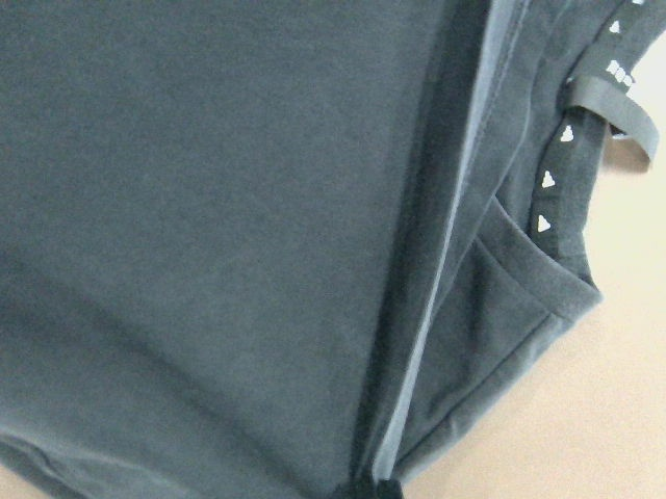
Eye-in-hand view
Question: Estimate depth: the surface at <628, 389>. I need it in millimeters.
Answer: 204mm.

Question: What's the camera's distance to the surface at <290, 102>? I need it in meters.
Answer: 0.197m.

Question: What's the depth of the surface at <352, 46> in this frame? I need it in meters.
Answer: 0.202m.

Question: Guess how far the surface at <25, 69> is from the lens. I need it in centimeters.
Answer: 18.0cm.

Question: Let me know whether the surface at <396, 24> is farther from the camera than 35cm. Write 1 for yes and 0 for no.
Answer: 0

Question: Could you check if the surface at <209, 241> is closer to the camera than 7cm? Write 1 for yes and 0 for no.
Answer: 0

